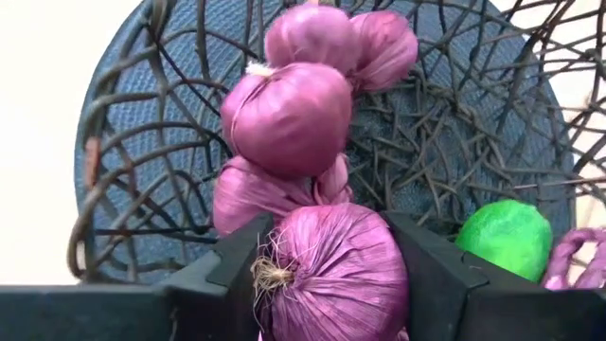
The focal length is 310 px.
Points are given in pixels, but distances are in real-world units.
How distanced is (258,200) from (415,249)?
5.3 centimetres

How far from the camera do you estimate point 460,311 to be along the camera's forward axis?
0.06 meters

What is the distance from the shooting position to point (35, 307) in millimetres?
35

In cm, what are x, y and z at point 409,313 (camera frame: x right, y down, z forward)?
(2.9, 3.9, 8.4)

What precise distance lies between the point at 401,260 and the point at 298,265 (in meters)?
0.03

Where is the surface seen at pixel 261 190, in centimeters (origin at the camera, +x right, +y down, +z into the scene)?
(-1.5, 0.6, 10.6)

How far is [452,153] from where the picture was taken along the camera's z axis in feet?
0.77

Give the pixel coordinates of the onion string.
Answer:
(312, 180)

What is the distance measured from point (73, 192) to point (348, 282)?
0.661 ft

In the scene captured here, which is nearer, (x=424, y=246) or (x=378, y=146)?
(x=424, y=246)

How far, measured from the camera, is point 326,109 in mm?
95

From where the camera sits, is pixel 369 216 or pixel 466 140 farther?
pixel 466 140

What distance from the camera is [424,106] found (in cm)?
23.4

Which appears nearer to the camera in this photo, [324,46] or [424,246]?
[424,246]

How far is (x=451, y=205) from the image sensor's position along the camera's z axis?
0.745 feet

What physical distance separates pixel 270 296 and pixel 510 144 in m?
0.24

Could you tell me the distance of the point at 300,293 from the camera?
80mm

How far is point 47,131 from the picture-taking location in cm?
20.4
